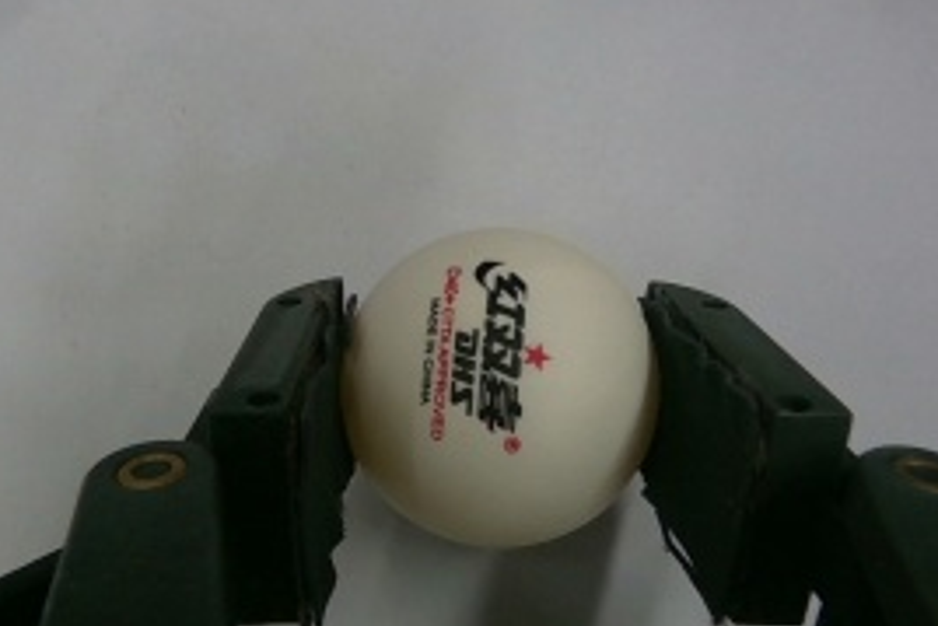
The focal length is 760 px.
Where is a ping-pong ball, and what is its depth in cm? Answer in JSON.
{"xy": [498, 375], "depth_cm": 6.9}
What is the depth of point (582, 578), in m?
0.11
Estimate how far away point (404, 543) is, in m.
0.11
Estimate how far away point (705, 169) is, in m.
0.13
